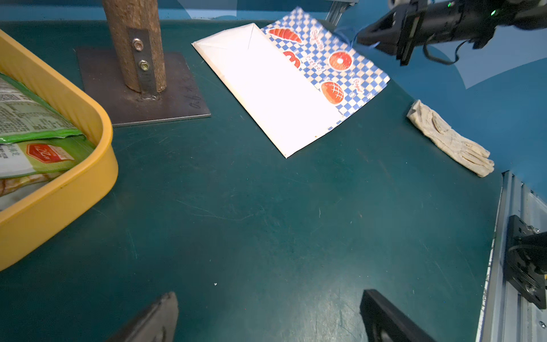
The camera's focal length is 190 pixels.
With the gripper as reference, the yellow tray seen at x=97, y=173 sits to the left.
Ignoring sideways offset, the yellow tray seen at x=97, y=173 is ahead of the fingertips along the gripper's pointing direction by 3.1 inches.
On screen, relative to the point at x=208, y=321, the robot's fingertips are higher.
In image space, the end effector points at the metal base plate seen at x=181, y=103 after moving up.
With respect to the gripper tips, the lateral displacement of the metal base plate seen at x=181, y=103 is 4.9 inches left.
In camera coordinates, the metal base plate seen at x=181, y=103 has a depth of 10.5 inches.
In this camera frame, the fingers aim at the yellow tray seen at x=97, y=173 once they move up.
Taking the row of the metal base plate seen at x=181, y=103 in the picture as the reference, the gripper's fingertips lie below it.
